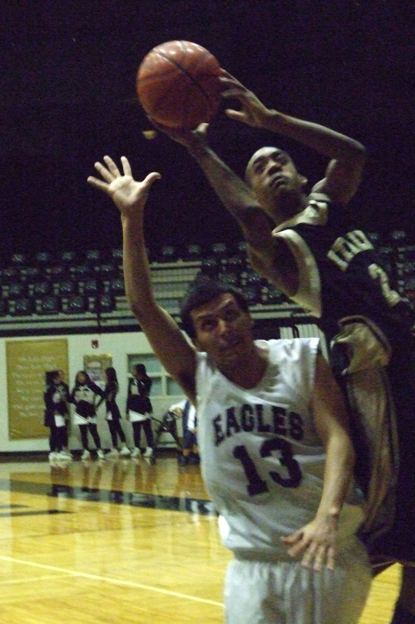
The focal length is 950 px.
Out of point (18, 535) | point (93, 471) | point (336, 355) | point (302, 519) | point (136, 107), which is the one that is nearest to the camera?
point (302, 519)

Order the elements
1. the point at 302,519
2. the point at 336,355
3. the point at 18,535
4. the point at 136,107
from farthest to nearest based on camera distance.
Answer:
1. the point at 136,107
2. the point at 18,535
3. the point at 336,355
4. the point at 302,519

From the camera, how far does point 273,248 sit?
2.78 m

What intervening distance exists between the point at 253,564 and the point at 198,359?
0.53 m

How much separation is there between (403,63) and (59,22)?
501 centimetres

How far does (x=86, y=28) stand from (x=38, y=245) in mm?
5423

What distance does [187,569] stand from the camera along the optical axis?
5.66 metres

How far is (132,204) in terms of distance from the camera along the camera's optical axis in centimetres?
249

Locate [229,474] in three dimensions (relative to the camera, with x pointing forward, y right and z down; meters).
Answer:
(2.32, 0.05, 0.39)

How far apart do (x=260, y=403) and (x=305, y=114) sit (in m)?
12.5

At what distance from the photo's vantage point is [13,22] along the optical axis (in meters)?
13.9

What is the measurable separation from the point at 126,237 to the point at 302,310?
43.5ft

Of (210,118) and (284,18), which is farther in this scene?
(284,18)

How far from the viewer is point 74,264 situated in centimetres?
1775

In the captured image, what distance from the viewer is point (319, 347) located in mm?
2391

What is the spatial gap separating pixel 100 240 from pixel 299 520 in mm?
16190

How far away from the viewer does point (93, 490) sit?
1030cm

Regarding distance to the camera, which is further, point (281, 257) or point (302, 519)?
point (281, 257)

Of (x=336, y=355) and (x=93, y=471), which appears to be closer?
(x=336, y=355)

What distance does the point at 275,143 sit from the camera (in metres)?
16.5

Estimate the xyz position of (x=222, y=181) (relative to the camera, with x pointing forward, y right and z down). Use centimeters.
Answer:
(267, 4, -37)

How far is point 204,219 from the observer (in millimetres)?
18047

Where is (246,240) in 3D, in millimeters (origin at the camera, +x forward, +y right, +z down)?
(2848, 118, -213)
